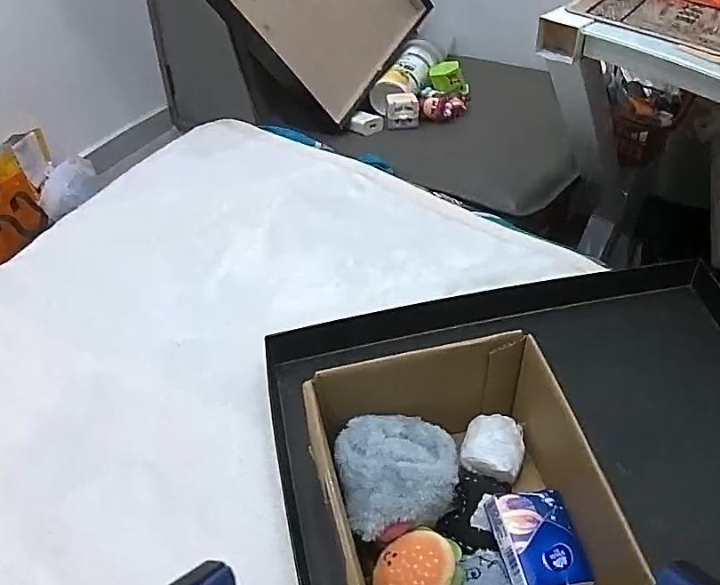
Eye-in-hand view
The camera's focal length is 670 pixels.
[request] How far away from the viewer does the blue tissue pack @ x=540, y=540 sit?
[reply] 382 millimetres
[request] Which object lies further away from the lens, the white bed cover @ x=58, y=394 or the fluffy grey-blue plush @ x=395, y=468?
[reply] the white bed cover
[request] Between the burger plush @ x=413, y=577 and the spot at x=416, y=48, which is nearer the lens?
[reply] the burger plush @ x=413, y=577
